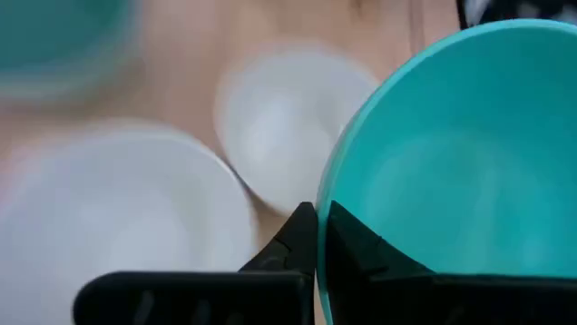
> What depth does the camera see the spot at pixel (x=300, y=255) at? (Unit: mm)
65 mm
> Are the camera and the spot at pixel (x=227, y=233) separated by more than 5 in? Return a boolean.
True
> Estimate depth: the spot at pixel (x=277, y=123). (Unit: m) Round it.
0.29 m
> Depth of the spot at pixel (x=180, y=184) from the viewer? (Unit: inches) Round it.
9 in
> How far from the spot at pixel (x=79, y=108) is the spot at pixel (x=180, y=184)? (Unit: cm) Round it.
13 cm
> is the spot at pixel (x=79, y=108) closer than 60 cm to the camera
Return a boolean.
True
